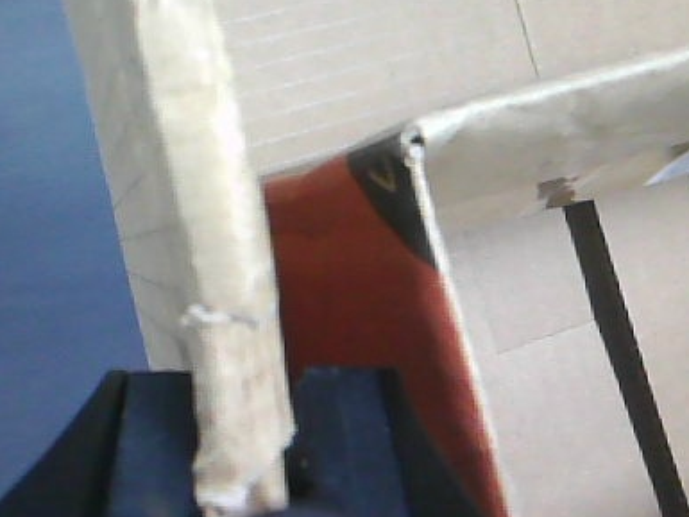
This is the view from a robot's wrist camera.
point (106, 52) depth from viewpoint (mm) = 117
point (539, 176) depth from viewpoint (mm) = 201
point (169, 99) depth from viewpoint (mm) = 99
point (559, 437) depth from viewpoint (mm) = 314
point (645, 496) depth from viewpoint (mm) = 326
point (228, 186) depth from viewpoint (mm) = 100
